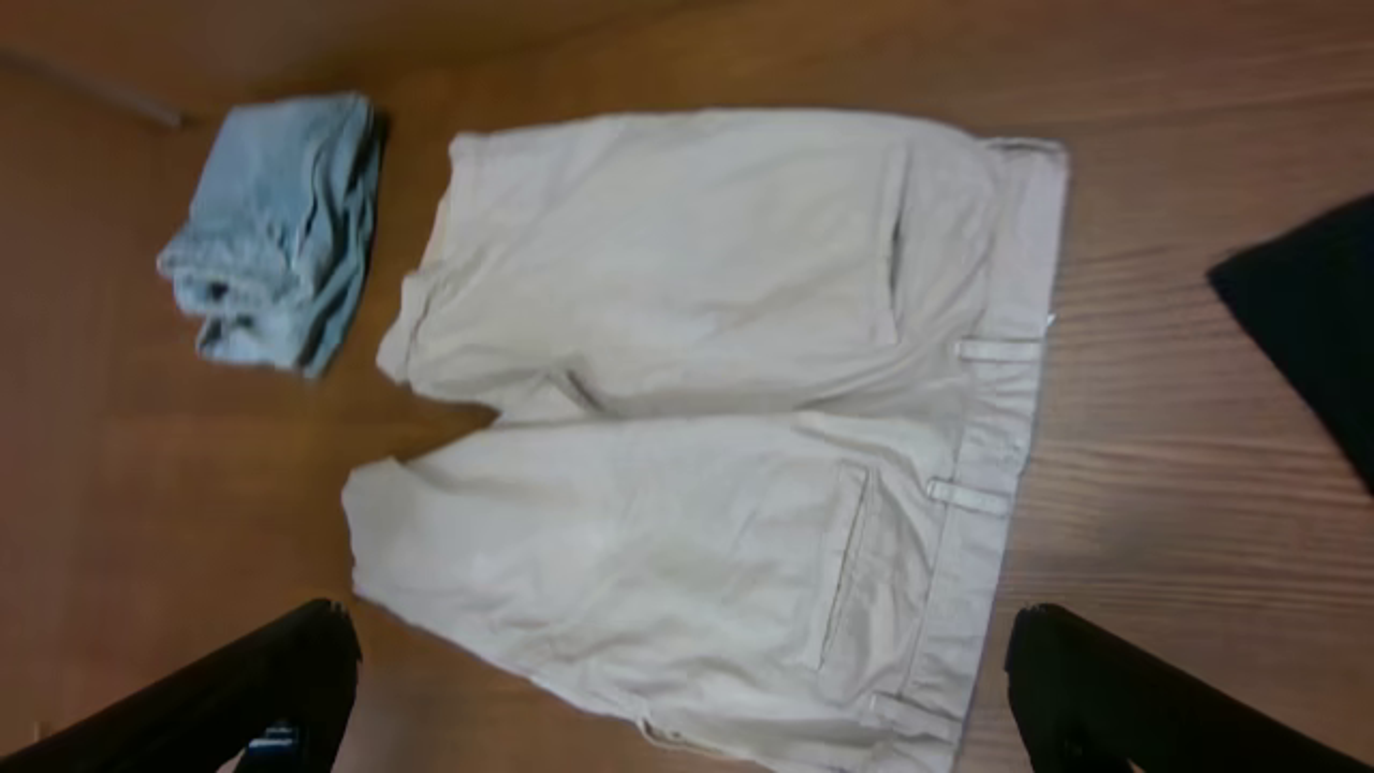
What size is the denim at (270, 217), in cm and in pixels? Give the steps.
Actual size: about 28.1 cm
Endpoints: (246, 362), (290, 100)
Size in the image = sqrt((290 - 246)^2 + (362 - 100)^2) = 266 px
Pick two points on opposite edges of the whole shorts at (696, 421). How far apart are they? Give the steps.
Actual size: about 47.2 cm
Endpoints: (628, 720), (769, 109)
Size in the image = sqrt((769 - 628)^2 + (720 - 109)^2) = 627 px
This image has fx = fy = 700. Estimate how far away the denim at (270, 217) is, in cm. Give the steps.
Depth = focal length * actual size / size in the image = 700 * 28.1 / 266 = 73.9 cm
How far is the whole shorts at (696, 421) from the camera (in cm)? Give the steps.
Depth = focal length * actual size / size in the image = 700 * 47.2 / 627 = 52.7 cm
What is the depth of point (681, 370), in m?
0.551
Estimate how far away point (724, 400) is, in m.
0.533
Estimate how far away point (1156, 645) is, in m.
0.400
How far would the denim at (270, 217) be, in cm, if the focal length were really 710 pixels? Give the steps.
Depth = focal length * actual size / size in the image = 710 * 28.1 / 266 = 75.0 cm
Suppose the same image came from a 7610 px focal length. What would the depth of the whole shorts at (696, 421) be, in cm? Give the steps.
Depth = focal length * actual size / size in the image = 7610 * 47.2 / 627 = 572.9 cm
